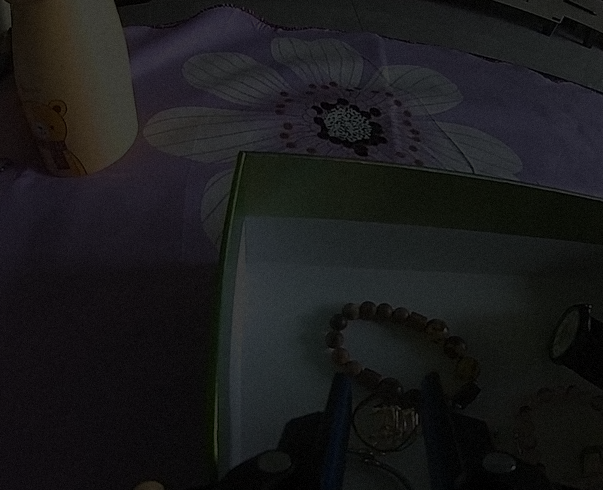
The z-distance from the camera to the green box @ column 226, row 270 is 12.3 centimetres.
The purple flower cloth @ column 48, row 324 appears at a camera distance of 17.3 centimetres.
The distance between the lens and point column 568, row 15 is 148.0 centimetres.
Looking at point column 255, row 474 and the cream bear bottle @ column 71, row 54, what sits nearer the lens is point column 255, row 474.
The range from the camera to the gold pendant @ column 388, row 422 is 15.7 centimetres.
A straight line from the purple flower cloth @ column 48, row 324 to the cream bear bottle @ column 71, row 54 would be 12.9 centimetres long.
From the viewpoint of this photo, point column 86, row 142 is 21.0 centimetres away.
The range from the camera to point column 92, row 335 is 17.3 centimetres.
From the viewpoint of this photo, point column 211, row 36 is 31.4 centimetres away.
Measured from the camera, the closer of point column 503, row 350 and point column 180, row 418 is point column 180, row 418.
